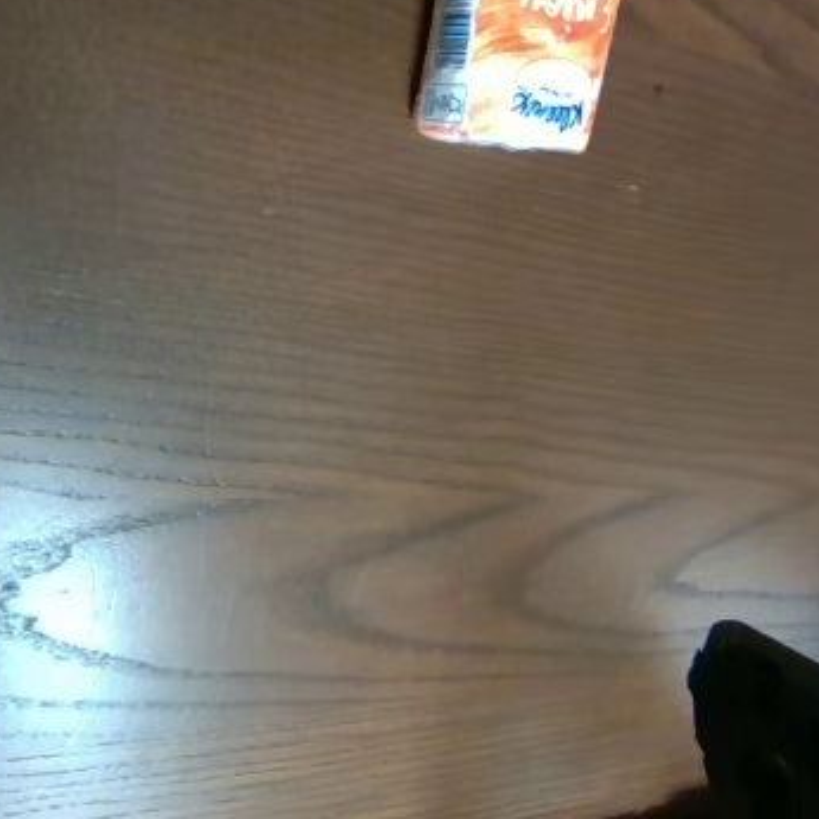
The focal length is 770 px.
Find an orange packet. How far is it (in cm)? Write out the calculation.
Location: (525, 15)
Edge pixels: (430, 33), (605, 66)
Size in the image = √((605 - 430)² + (66 - 33)²) = 178 px
Actual size ≈ 5.3 cm
Depth = focal length · actual size / size in the image = 770 · 5.3 / 178 = 22.9 cm
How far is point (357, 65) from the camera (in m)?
0.24
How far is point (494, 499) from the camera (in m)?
0.32
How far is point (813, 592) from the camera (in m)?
0.45
